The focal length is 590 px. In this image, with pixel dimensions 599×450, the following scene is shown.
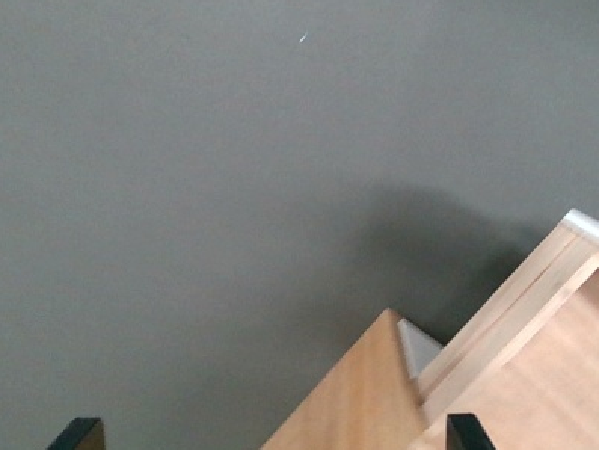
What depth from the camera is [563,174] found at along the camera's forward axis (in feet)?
1.64

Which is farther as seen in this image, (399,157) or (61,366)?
(61,366)

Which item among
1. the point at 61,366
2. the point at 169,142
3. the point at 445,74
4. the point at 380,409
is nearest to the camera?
the point at 380,409

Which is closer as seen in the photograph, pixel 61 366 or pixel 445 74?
pixel 445 74

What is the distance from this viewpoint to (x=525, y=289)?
0.39 meters

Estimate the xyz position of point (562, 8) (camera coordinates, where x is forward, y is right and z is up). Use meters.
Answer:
(0.463, 0.211, 0.174)

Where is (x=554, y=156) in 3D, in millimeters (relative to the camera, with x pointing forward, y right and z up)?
(496, 219, 59)

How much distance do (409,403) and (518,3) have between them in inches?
12.71

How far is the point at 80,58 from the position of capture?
1.636ft

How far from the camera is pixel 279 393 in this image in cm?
57.9

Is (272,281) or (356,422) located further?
(272,281)

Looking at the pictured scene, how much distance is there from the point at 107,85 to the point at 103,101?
0.59 inches

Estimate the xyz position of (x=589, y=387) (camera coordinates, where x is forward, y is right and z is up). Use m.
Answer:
(0.426, 0.216, -0.121)

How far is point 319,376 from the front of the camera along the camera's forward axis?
0.57m

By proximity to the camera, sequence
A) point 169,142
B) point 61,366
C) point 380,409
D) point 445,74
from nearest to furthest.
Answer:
1. point 380,409
2. point 445,74
3. point 169,142
4. point 61,366

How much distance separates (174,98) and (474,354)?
318 mm

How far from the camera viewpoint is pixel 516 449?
17.47 inches

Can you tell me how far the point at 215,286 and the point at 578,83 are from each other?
1.192 ft

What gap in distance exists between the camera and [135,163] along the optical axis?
1.712 feet

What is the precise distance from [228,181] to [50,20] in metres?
0.20

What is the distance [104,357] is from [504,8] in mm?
482

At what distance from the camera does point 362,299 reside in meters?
0.54

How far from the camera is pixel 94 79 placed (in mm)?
503
